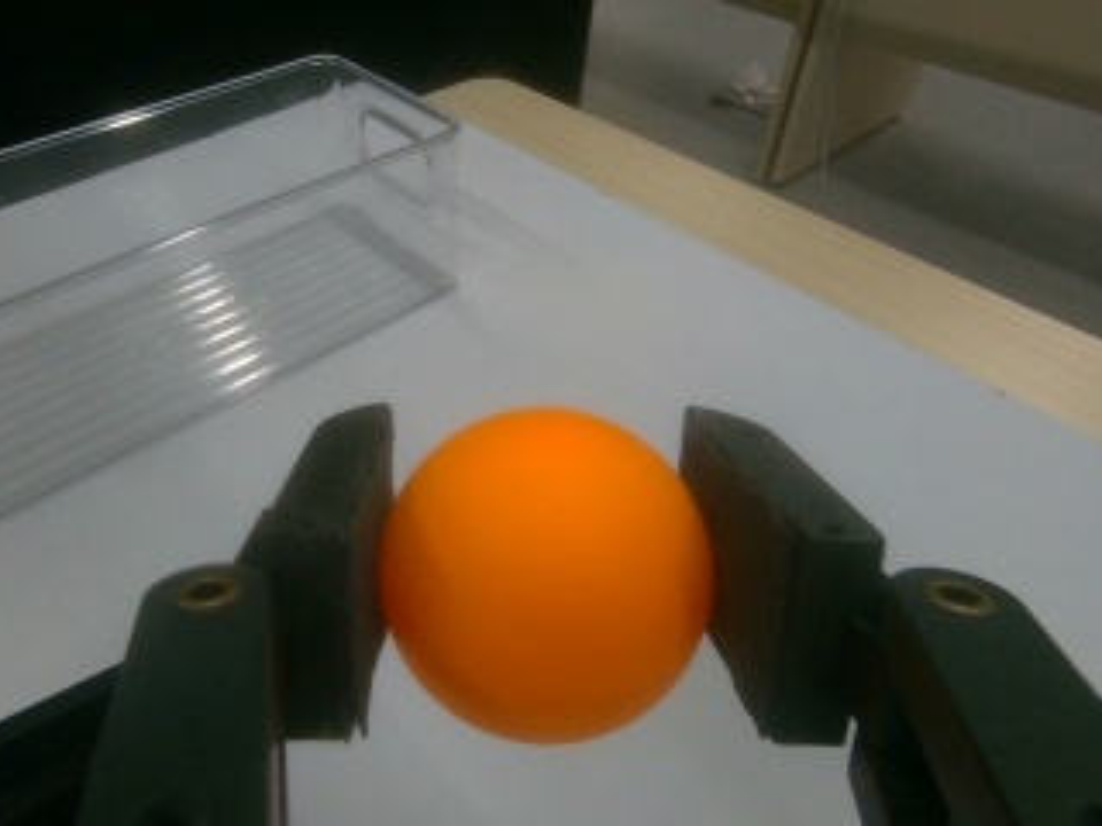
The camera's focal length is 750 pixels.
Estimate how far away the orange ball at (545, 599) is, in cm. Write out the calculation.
True size ~ 3.5 cm
Edge pixels: (545, 411), (545, 741)
Size in the image = 741 - 411 = 330 px
Depth = focal length * true size / size in the image = 750 * 3.5 / 330 = 8.0 cm
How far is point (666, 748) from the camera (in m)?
0.19
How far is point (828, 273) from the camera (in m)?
0.37
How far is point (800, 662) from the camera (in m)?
0.07
